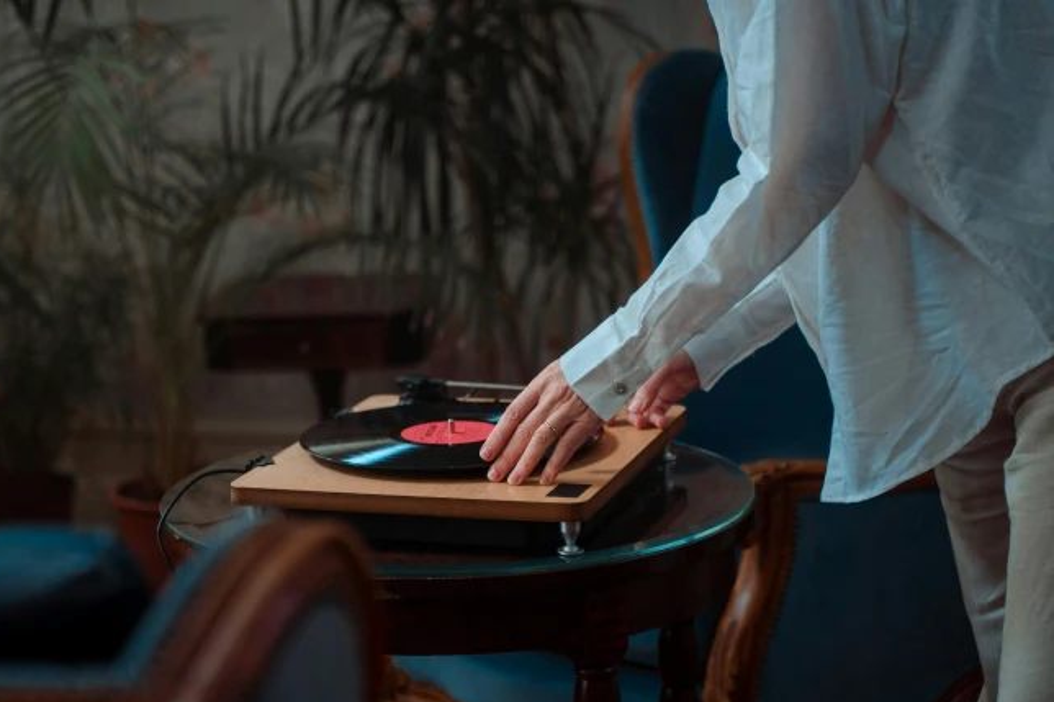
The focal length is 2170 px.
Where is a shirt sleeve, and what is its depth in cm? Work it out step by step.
Pixel: (742, 331)
Edges: (698, 370), (786, 292)
Apparent size = sqrt((786 - 698)^2 + (370 - 292)^2) = 118 px
Physical size: about 12.7 cm
Distance from the camera = focal length * physical size / apparent size = 2170 * 12.7 / 118 = 233.6 cm
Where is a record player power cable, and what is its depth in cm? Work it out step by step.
Pixel: (190, 485)
Edges: (156, 537), (262, 454)
Apparent size = sqrt((262 - 156)^2 + (537 - 454)^2) = 135 px
Physical size: about 13.3 cm
Distance from the camera = focal length * physical size / apparent size = 2170 * 13.3 / 135 = 213.8 cm
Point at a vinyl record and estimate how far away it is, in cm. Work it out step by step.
Pixel: (408, 437)
Edges: (301, 444), (491, 431)
Apparent size = sqrt((491 - 301)^2 + (444 - 431)^2) = 190 px
Physical size: about 18.8 cm
Distance from the camera = focal length * physical size / apparent size = 2170 * 18.8 / 190 = 214.7 cm
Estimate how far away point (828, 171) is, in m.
2.014
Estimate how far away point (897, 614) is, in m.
2.596
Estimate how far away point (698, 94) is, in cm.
279.9
